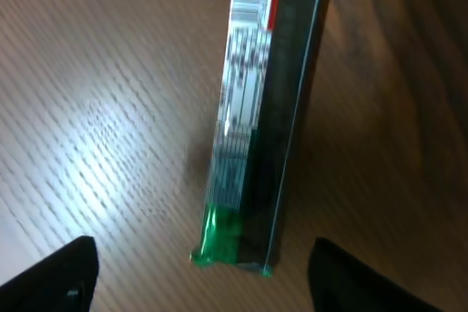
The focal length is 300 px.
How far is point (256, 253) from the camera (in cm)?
12.5
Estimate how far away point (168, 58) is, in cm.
12.7
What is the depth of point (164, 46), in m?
0.126
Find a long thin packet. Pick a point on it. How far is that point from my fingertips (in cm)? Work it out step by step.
Where the fingertips would meet: pixel (197, 252), depth ≈ 9.5 cm
Long thin packet: pixel (249, 120), depth ≈ 11.1 cm
Ahead = object depth - fingertip depth = 11.1 - 9.5 = 1.6 cm
Right of the fingertips ≈ 1.9 cm
Down from the fingertips ≈ -4.4 cm
Total distance = sqrt(ahead^2 + right^2 + down^2) = sqrt(1.6^2 + 1.9^2 + (-4.4)^2) = 5.1 cm
